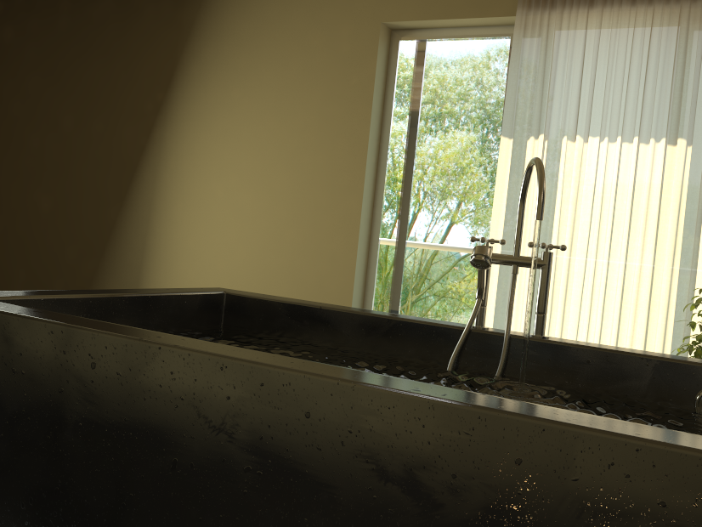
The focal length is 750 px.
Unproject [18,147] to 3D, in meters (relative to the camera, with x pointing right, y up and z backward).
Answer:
(-2.70, 0.94, -6.10)

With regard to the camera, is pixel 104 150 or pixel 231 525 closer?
pixel 231 525

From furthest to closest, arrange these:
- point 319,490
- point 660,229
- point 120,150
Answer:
point 120,150 > point 660,229 > point 319,490

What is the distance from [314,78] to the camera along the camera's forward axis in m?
4.84

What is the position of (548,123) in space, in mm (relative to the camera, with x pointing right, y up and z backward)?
(1082, 766, -4103)

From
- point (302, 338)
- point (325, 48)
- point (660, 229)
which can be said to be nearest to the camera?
point (302, 338)

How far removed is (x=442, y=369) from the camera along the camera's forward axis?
6.59ft

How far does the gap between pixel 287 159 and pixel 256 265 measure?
28.9 inches

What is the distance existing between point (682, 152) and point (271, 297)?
8.26 feet

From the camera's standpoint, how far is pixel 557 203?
4090mm

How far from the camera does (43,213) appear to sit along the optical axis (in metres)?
5.95

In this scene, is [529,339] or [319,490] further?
[529,339]

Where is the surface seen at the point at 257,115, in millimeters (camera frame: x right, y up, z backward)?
(-631, 997, -5040)

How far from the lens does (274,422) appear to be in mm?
1161

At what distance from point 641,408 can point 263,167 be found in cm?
362

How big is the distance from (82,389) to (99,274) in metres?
4.55

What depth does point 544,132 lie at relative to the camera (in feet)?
13.5

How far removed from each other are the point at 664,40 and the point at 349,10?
190 cm

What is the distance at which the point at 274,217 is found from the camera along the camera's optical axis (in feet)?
16.3

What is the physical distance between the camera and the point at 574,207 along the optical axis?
405 cm

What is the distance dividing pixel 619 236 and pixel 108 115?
3.80 meters

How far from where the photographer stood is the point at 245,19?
5.10 m

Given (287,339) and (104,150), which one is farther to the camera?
(104,150)
